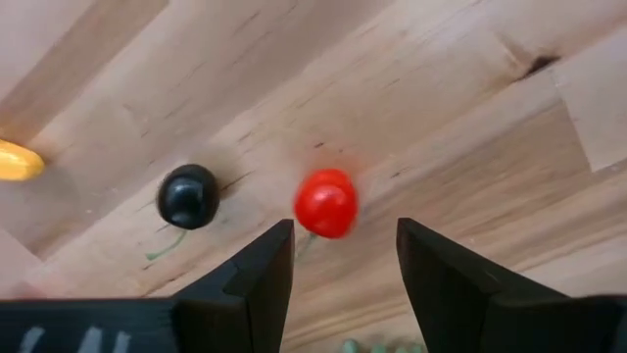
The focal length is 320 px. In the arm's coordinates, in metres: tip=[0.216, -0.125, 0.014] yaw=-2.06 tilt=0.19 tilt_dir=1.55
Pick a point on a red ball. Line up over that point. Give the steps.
Red ball: pixel (326, 204)
Going straight down, the gripper lands at: (352, 214)
Gap right in the image ≈ -0.009 m
Gap up in the image ≈ 0.004 m
Image right, in the arm's axes = (cos(yaw), sin(yaw)) = (cos(-2.06), sin(-2.06)) = (-0.470, -0.883)
Image up, in the arm's axes = (-sin(yaw), cos(yaw)) = (0.883, -0.470)
Move = gap right × image right + gap up × image up = -0.009 × (-0.470, -0.883) + 0.004 × (0.883, -0.470) = (0.008, 0.006) m
New position = tip + move = (0.216, -0.125) + (0.008, 0.006) = (0.224, -0.119) m
Length of the move = √(0.008² + 0.006²) = 0.010 m
Lined up already (within 0.02 m)? 0.010 < 0.02, so yes
